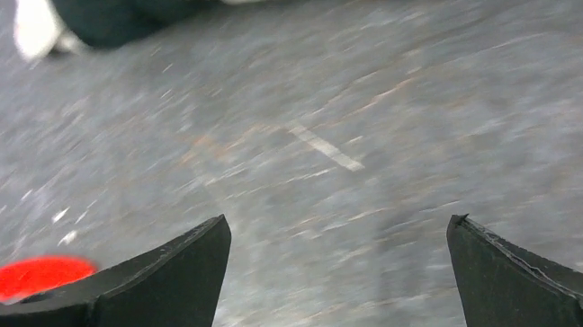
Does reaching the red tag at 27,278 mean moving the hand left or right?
left
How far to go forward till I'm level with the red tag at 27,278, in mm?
51 millimeters
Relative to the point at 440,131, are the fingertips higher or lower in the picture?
lower
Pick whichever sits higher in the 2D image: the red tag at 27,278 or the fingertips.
the fingertips
